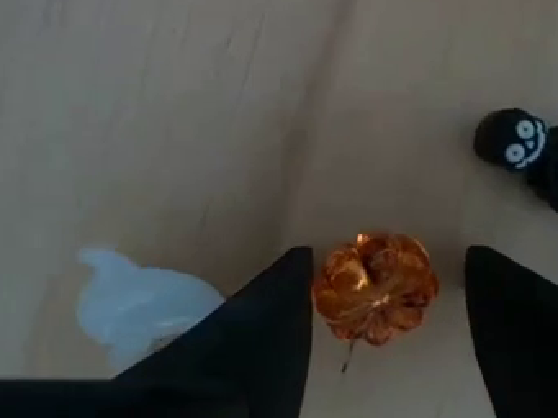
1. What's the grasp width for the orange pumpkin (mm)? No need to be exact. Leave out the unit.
22
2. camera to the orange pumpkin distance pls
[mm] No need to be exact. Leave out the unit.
98
